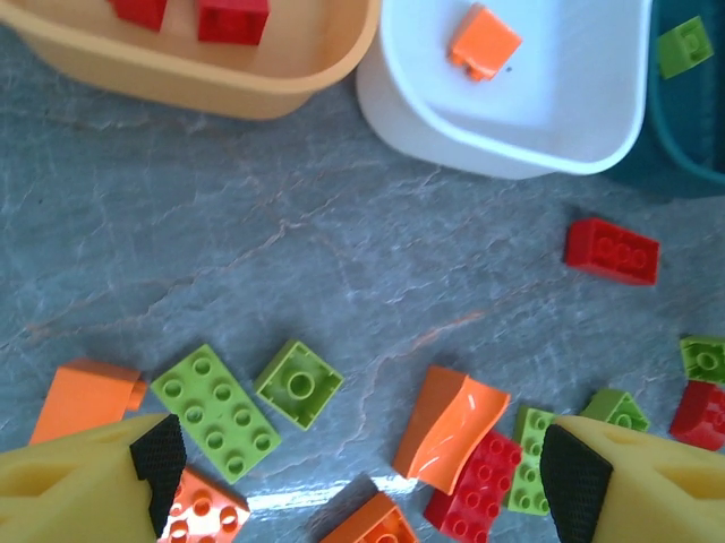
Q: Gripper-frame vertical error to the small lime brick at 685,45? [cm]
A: 8.1 cm up
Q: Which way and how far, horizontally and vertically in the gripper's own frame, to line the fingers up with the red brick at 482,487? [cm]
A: 6.9 cm right; 15.0 cm down
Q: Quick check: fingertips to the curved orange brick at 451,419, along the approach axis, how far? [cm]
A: ~11.3 cm
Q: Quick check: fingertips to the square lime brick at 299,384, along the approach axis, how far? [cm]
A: ~10.5 cm
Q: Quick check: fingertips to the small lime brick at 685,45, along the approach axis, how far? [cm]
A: ~30.5 cm
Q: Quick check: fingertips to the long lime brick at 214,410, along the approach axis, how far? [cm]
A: ~9.3 cm
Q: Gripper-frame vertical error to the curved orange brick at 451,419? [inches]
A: 4.1 in down
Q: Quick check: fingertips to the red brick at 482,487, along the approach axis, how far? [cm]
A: ~10.7 cm
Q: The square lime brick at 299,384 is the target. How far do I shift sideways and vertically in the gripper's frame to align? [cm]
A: 3.1 cm left; 7.4 cm down
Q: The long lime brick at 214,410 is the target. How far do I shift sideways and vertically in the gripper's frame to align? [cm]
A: 7.1 cm left; 8.0 cm down
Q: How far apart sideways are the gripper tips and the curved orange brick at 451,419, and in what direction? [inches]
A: 1.9 in right
